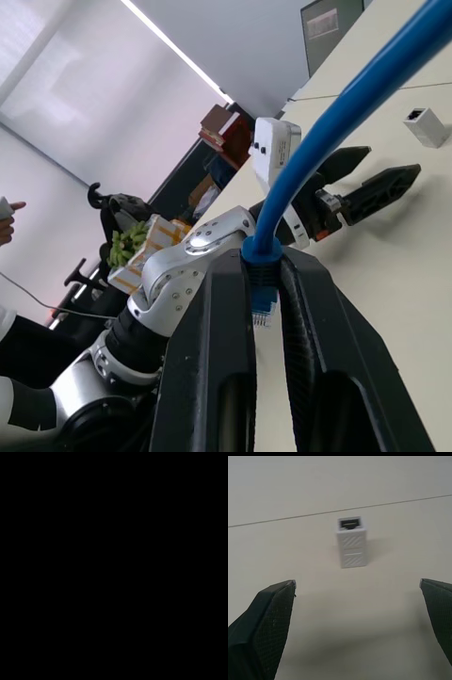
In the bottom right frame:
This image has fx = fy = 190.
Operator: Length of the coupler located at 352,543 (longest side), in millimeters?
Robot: 38 mm
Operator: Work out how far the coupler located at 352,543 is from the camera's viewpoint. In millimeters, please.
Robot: 126 mm
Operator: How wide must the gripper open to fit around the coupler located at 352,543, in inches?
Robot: 0.8 in
